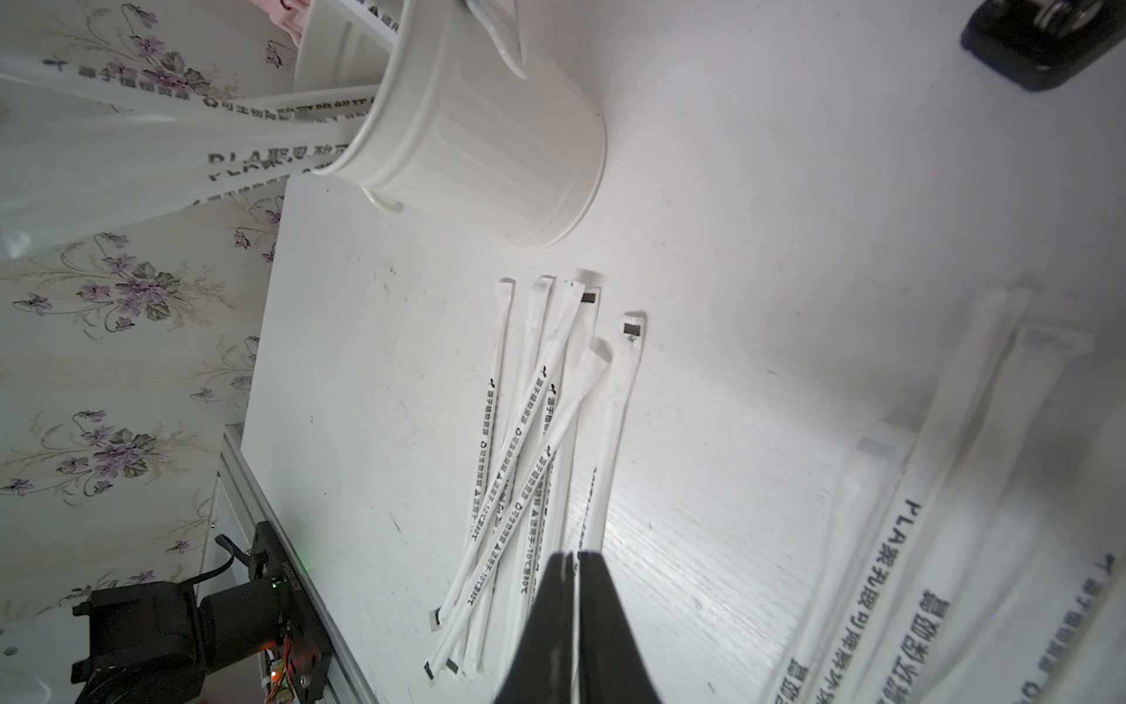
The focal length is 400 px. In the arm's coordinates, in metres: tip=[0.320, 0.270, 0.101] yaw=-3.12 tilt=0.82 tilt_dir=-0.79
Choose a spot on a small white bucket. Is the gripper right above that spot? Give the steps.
Small white bucket: at (478, 145)
Going straight down, the gripper lands at: (700, 492)
Offset right in the picture ~ -0.058 m
Offset up in the picture ~ 0.130 m
Picture right, in the arm's axes = (cos(yaw), sin(yaw)) = (cos(-3.12), sin(-3.12)) = (-1.000, -0.022)
Picture up, in the arm's axes = (-sin(yaw), cos(yaw)) = (0.022, -1.000)
Move = offset right * picture right + offset up * picture up = -0.058 * (-1.000, -0.022) + 0.130 * (0.022, -1.000) = (0.061, -0.129) m
Target = tip + move = (0.320, 0.270) + (0.061, -0.129) = (0.381, 0.141) m
Length of the move = sqrt(0.061**2 + (-0.129)**2) = 0.143 m
Lined up (within 0.02 m)? 0.143 >= 0.02, so no
